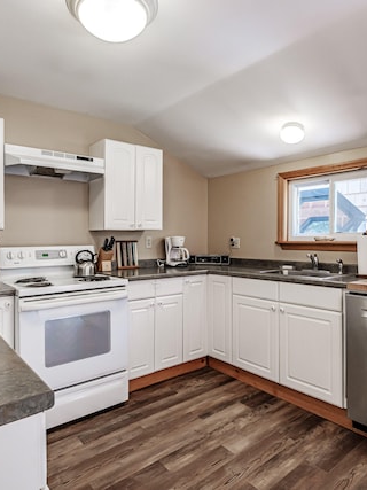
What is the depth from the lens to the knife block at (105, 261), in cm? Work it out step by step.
Edge pixels: (101, 248), (101, 272)
Physical span across the view ≈ 21.1 cm
Apparent span = 272 - 248 = 24 px
Focal length ≈ 350 px
Depth = focal length · physical span / apparent span = 350 · 21.1 / 24 = 307.7 cm
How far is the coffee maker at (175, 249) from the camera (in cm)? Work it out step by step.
Edge pixels: (176, 235), (176, 266)
Physical span across the view ≈ 31.8 cm
Apparent span = 266 - 235 = 31 px
Depth = focal length · physical span / apparent span = 350 · 31.8 / 31 = 359.0 cm
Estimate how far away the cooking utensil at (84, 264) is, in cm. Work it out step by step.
Edge pixels: (85, 249), (85, 277)
Physical span across the view ≈ 23.1 cm
Apparent span = 277 - 249 = 28 px
Depth = focal length · physical span / apparent span = 350 · 23.1 / 28 = 288.8 cm
